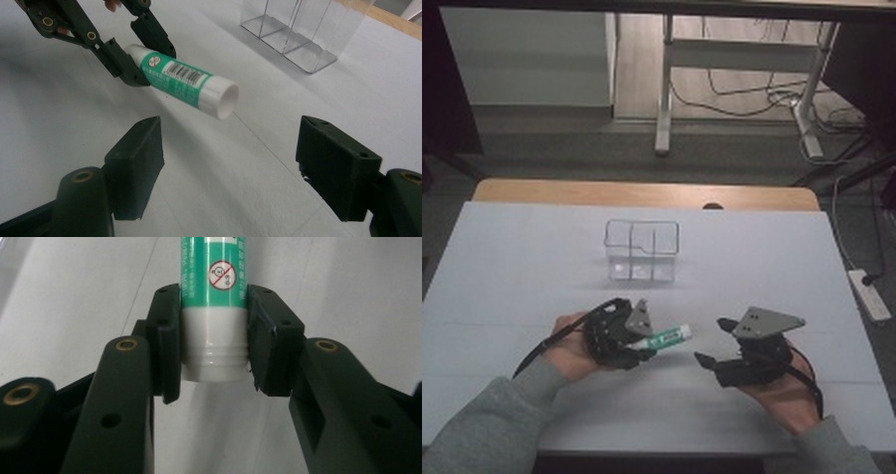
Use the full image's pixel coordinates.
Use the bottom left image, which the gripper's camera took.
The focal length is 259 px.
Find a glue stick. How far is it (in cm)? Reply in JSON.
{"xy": [213, 260], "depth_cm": 8.1}
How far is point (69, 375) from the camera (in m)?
0.15
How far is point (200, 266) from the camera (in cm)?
8.2
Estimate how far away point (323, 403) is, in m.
0.06
